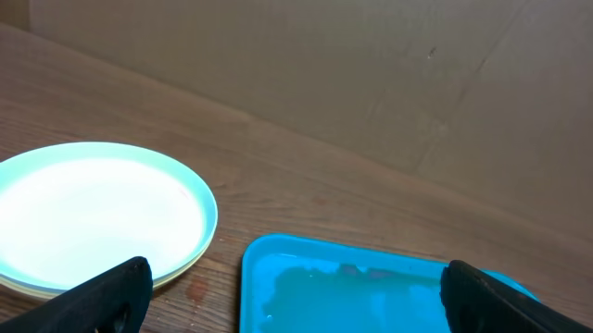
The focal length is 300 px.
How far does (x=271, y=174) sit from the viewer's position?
452 mm

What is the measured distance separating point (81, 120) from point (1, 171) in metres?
0.157

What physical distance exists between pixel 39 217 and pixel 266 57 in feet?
1.387

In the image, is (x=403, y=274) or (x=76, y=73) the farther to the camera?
(x=76, y=73)

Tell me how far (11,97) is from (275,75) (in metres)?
0.382

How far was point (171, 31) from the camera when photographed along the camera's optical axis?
21.31 inches

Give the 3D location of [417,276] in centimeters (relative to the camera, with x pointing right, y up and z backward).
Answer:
(15.2, -13.8, -38.1)

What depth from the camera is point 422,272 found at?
386 millimetres

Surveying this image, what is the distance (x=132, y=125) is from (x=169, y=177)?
0.474 ft

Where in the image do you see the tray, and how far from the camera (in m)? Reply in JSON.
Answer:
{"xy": [279, 269], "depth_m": 0.308}

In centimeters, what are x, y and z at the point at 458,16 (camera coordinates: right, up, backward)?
(27.2, 25.9, -50.8)

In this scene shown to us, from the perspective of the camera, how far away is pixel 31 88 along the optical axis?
1.332ft

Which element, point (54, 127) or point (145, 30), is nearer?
point (54, 127)

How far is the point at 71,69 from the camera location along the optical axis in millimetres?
486

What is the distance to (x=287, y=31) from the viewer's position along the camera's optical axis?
1.745 feet

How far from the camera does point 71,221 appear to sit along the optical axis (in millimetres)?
259

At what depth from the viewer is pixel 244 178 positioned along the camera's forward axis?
0.417 metres
